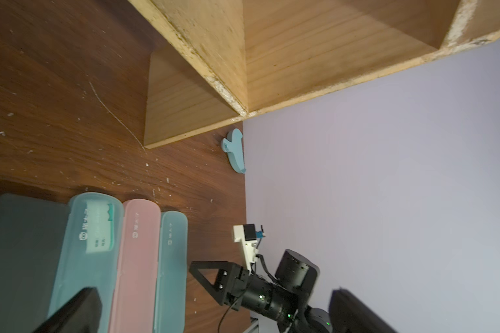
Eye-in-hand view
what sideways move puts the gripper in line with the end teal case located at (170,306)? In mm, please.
left 94
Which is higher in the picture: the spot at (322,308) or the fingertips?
the fingertips
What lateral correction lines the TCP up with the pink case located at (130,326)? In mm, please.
left 136
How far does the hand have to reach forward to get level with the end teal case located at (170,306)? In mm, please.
190
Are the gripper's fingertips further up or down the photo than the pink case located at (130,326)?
up
